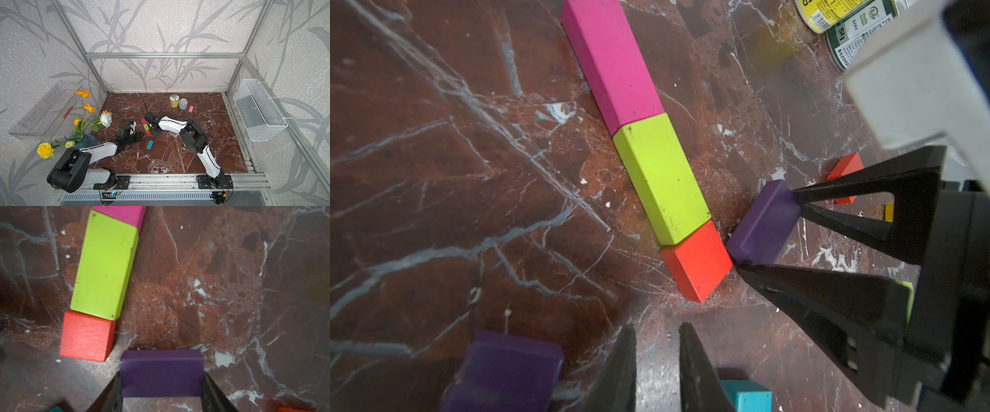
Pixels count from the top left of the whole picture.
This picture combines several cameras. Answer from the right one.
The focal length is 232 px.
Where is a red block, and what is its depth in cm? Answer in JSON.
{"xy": [698, 263], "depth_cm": 12.0}
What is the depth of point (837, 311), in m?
0.09
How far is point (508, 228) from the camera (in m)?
0.09
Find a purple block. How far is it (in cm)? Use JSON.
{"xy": [763, 223], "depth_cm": 14.6}
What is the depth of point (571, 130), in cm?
11.1
